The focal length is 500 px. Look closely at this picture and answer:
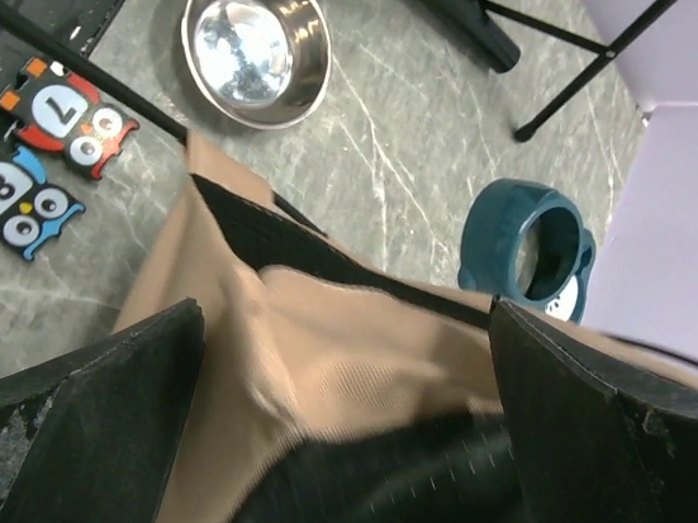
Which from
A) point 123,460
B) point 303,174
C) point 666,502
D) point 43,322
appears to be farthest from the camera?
point 303,174

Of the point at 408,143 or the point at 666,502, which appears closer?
the point at 666,502

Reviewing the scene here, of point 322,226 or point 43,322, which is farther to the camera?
point 322,226

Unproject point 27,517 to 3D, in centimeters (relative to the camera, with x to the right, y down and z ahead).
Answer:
(-4.8, 3.8, 7.6)

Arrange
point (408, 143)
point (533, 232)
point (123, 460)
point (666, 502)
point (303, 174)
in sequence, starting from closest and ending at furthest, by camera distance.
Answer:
point (666, 502) < point (123, 460) < point (303, 174) < point (408, 143) < point (533, 232)

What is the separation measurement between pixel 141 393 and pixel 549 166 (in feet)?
2.128

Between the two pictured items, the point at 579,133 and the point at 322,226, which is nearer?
the point at 322,226

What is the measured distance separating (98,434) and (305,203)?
35.6cm

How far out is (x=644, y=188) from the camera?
0.781m

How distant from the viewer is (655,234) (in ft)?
2.421

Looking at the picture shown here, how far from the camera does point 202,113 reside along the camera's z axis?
37.5 cm

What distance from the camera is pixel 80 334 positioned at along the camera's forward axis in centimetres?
34.9

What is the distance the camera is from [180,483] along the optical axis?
0.416 feet

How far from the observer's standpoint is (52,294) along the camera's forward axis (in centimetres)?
33.5

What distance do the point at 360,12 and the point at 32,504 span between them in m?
0.453

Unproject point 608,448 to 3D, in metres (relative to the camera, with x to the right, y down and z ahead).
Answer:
(0.041, 0.029, 0.077)

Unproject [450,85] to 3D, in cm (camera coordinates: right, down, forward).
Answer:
(10.8, -18.8, 52.4)

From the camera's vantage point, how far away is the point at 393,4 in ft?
1.519

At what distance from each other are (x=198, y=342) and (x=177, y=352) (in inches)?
0.57

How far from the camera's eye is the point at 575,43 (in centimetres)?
46.7

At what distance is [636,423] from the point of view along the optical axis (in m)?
0.069

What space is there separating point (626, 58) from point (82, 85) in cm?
76.3
